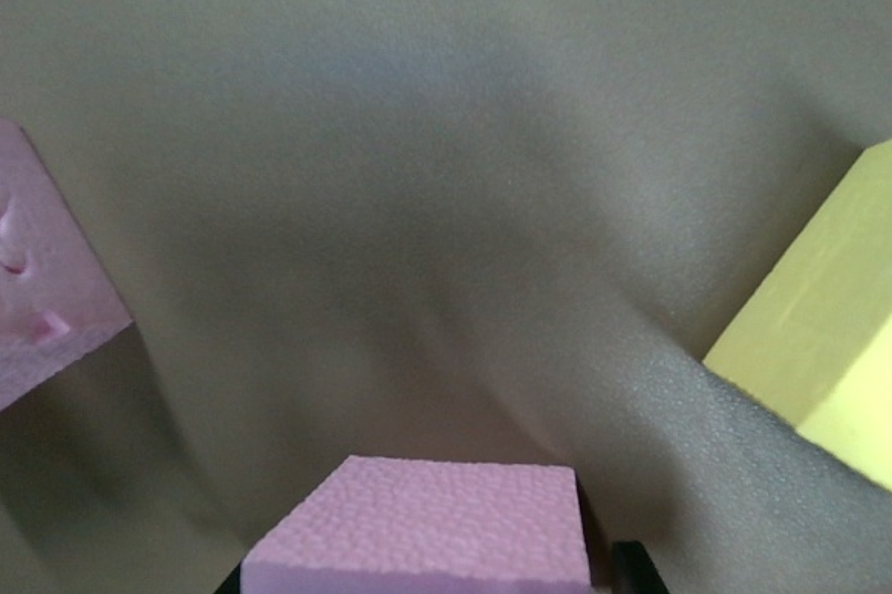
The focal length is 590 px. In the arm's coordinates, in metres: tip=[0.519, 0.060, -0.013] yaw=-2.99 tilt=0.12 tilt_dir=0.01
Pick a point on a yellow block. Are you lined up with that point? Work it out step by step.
Yellow block: pixel (854, 339)
Spot straight below the gripper: (449, 553)
Error right in the picture ~ 0.075 m
Error up in the picture ~ 0.065 m
Picture right, in the arm's axes = (cos(yaw), sin(yaw)) = (cos(-2.99), sin(-2.99)) = (-0.989, -0.151)
Picture up, in the arm's axes = (-sin(yaw), cos(yaw)) = (0.151, -0.989)
Move = error right * picture right + error up * picture up = 0.075 * (-0.989, -0.151) + 0.065 * (0.151, -0.989) = (-0.064, -0.076) m
Target = tip + move = (0.519, 0.060) + (-0.064, -0.076) = (0.455, -0.016) m
Length of the move = sqrt((-0.064)**2 + (-0.076)**2) = 0.099 m
Lined up (within 0.02 m)? 0.099 >= 0.02, so no
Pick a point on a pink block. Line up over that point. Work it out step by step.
Pink block: pixel (426, 580)
Spot straight below the gripper: (449, 553)
Error right in the picture ~ 0.008 m (as if seen from straight overhead; perspective puts the point's pixel left of the landing spot)
Error up in the picture ~ 0.029 m (as if seen from straight overhead; perspective puts the point's pixel below the landing spot)
Picture right, in the arm's axes = (cos(yaw), sin(yaw)) = (cos(-2.99), sin(-2.99)) = (-0.989, -0.151)
Picture up, in the arm's axes = (-sin(yaw), cos(yaw)) = (0.151, -0.989)
Move = error right * picture right + error up * picture up = 0.008 * (-0.989, -0.151) + 0.029 * (0.151, -0.989) = (-0.004, -0.030) m
Target = tip + move = (0.519, 0.060) + (-0.004, -0.030) = (0.515, 0.030) m
Length of the move = sqrt((-0.004)**2 + (-0.030)**2) = 0.030 m
Lined up before the move (within 0.02 m)? 0.030 >= 0.02, so no
